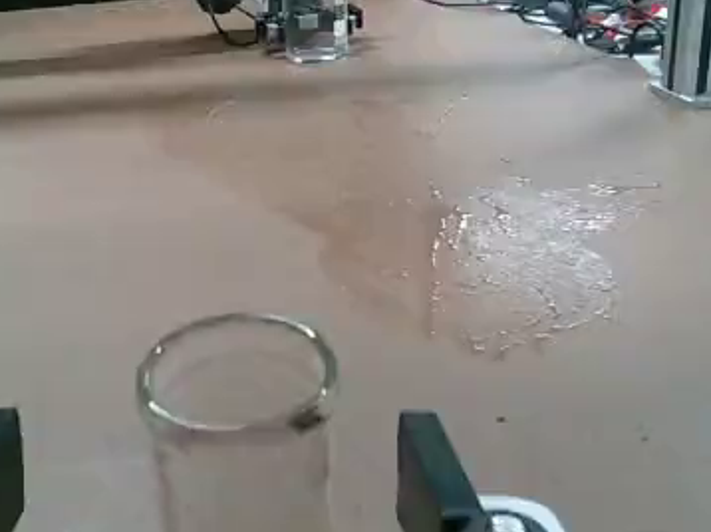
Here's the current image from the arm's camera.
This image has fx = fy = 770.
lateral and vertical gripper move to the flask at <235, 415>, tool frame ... 0.2cm to the left and 8.3cm down
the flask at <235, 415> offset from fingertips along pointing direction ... 18.2cm
